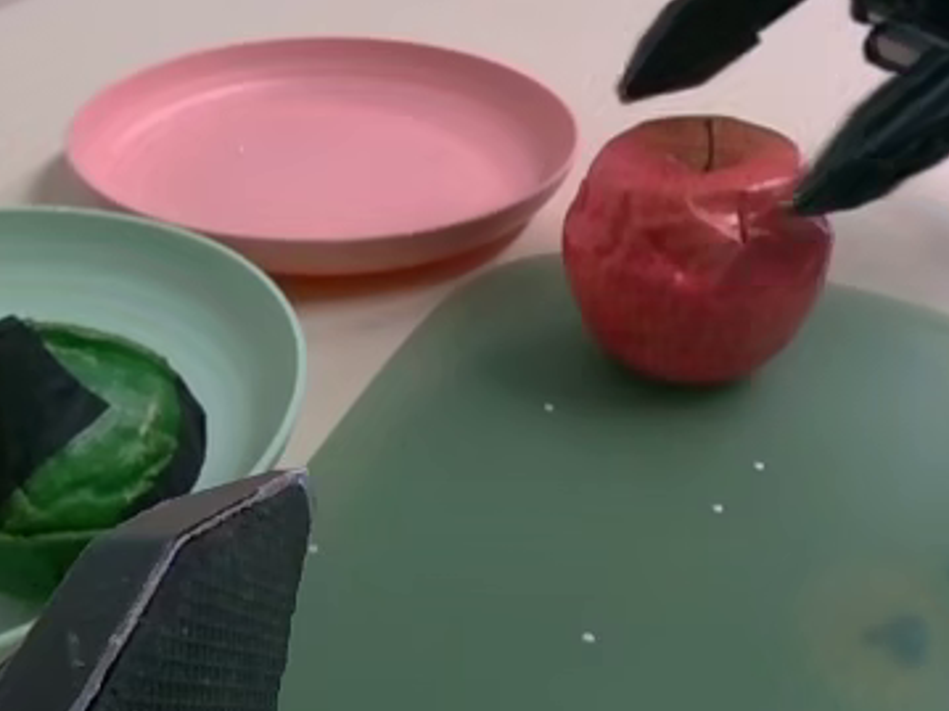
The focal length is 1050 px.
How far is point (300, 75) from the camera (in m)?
0.471
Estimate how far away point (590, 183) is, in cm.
28.7
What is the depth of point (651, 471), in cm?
28.0
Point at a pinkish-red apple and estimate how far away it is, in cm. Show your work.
Location: (696, 273)
Endpoints: (564, 251), (831, 251)
Size in the image = 831 - 564 = 267 px
Physical size: about 7.3 cm
Distance = focal length * physical size / size in the image = 1050 * 7.3 / 267 = 28.7 cm
